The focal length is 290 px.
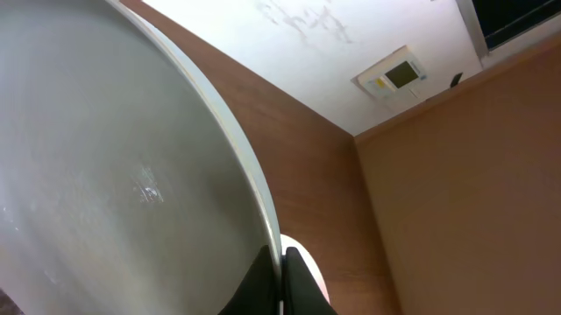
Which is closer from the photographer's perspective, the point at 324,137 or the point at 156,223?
the point at 156,223

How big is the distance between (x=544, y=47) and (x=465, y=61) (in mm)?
166

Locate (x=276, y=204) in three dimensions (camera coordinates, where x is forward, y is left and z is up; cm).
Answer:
(48.2, 0.2, -8.1)

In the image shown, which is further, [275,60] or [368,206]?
[368,206]

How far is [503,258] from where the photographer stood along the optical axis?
0.57m

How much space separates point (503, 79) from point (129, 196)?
32.49 inches

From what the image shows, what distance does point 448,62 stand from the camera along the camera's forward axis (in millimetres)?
649

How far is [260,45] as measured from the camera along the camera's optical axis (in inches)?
22.19

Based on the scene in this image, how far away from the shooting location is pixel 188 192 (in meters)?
0.11

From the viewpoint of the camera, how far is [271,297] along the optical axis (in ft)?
0.21

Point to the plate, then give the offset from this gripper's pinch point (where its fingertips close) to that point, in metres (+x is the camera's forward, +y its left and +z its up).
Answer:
(106,176), offset (0.021, 0.070, 0.027)

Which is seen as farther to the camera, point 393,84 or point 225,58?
point 393,84

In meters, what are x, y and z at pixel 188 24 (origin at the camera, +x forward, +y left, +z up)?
(0.504, 0.160, 0.235)

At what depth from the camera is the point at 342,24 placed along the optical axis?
54.0cm

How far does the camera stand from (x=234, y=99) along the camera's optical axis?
524 millimetres

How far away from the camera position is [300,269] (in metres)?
0.07

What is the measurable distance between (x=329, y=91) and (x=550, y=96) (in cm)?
46.2

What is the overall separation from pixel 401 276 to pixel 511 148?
380 millimetres
